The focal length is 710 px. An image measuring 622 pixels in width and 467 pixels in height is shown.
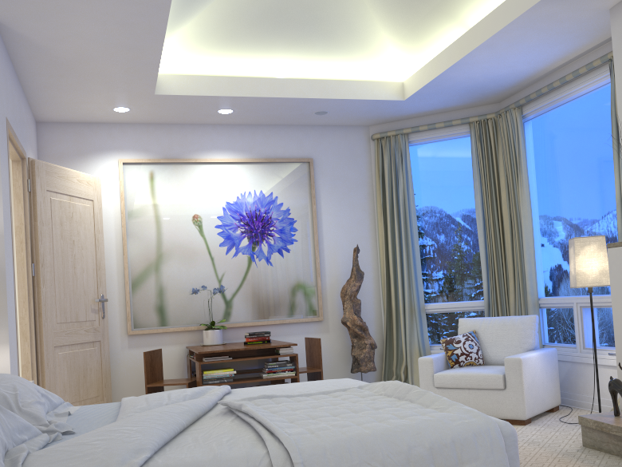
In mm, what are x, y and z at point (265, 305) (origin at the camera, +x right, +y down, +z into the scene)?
(-400, 629, 6170)

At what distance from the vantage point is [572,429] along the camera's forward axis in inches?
171

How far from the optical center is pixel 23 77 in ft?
15.6

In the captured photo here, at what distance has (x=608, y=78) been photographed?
4774mm

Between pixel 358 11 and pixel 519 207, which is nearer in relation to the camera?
pixel 358 11

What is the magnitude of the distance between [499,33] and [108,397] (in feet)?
12.9

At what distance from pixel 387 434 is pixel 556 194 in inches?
155

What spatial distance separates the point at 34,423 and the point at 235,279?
11.9 ft

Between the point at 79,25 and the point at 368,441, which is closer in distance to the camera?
the point at 368,441

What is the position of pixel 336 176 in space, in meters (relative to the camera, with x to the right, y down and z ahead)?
(0.24, -0.52, 6.49)

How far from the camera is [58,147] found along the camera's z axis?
587 cm

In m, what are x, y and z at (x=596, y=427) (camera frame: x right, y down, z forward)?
(1.54, 1.04, 3.71)

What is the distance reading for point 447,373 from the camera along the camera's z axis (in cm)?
493

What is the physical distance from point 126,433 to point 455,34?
399cm

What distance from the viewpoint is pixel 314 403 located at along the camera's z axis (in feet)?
8.11

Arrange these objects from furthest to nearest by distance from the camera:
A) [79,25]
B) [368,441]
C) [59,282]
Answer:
[59,282], [79,25], [368,441]

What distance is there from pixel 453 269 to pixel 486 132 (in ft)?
4.02

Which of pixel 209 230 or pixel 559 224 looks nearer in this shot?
pixel 559 224

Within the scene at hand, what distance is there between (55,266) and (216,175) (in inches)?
65.5

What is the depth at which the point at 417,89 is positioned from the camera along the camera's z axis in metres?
5.58

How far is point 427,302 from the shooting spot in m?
6.34

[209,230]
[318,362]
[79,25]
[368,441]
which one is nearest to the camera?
[368,441]

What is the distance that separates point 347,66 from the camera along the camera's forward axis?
576 cm
